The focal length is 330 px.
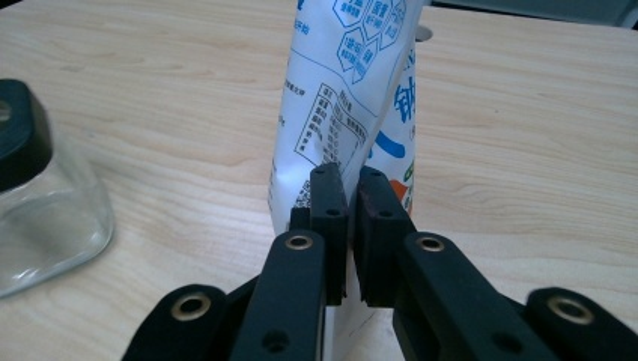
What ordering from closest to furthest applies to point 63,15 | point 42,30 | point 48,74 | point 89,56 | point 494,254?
point 494,254 → point 48,74 → point 89,56 → point 42,30 → point 63,15

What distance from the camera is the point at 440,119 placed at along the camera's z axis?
268 millimetres

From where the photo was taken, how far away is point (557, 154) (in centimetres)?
23.8

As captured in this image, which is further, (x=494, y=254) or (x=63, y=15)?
(x=63, y=15)

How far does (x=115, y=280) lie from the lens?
0.180 meters

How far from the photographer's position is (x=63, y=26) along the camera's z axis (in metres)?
0.413

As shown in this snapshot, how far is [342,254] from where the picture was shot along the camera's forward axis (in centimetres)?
8.0

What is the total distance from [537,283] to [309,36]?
0.559 feet

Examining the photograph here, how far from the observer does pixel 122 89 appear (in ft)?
1.018

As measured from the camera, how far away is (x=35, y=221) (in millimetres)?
209

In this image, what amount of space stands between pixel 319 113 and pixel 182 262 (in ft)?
0.416

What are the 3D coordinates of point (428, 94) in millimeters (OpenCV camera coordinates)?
(98, -77, 292)

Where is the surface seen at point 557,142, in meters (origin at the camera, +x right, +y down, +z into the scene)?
(0.181, -0.029, 0.246)

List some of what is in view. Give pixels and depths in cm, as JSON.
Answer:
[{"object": "pouch", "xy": [354, 97], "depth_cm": 10.0}]

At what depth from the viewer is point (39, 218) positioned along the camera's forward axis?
21.0 centimetres

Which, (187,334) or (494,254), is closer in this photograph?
(187,334)

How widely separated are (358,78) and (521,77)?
0.283 metres

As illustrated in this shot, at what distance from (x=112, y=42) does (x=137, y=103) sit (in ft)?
0.475
